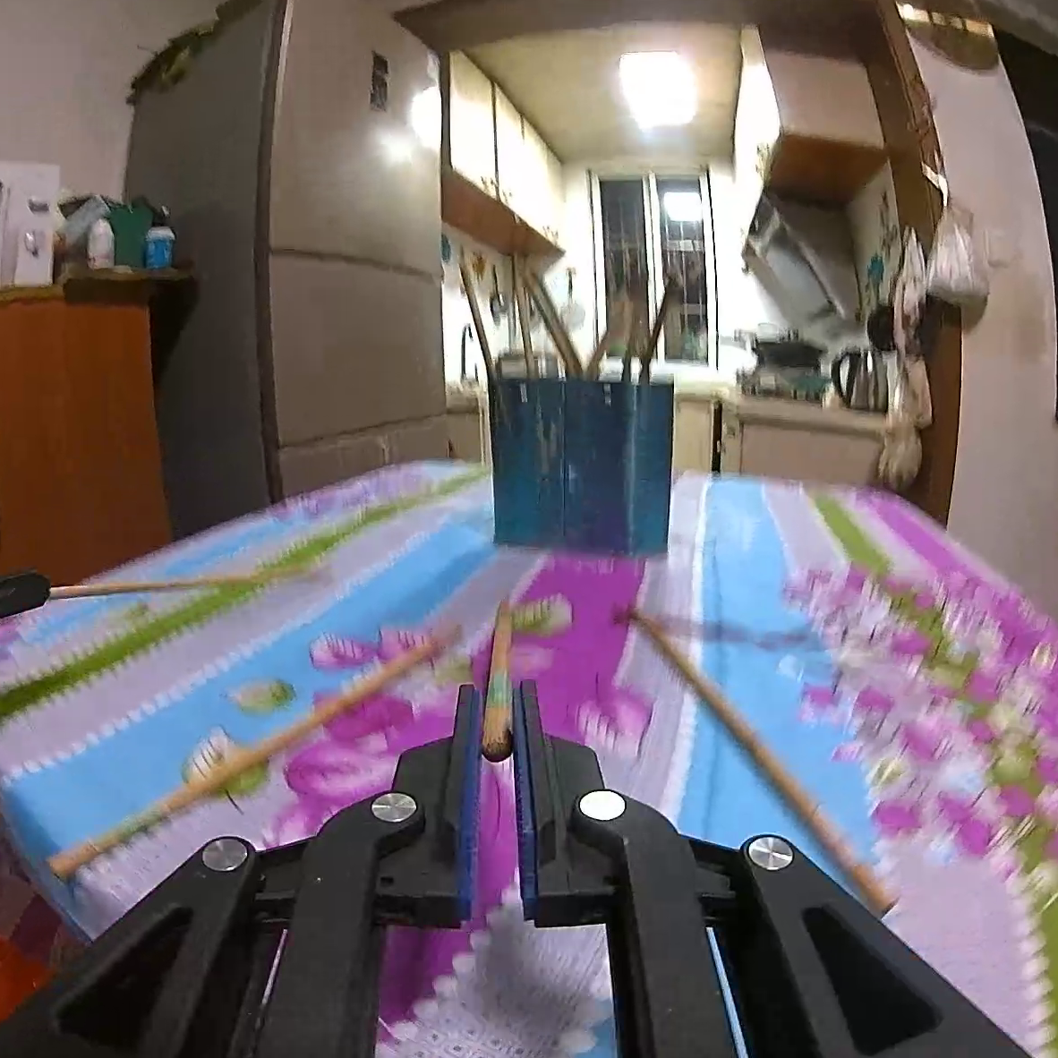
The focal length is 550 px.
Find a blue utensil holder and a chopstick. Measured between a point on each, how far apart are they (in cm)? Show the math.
Blue utensil holder: at (582, 455), depth: about 40.1 cm
Chopstick: at (249, 757), depth: about 19.4 cm
Offset in the image plane: about 22.5 cm
Depth offset = 40.1 - 19.4 = 20.7 cm
Distance = sqrt(offset in the image plane^2 + depth offset^2) = sqrt(22.5^2 + 20.7^2) = 30.6 cm
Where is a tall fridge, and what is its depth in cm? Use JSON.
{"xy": [294, 159], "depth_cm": 74.0}
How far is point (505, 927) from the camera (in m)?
0.125
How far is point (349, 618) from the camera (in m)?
0.325
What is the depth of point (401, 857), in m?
0.072
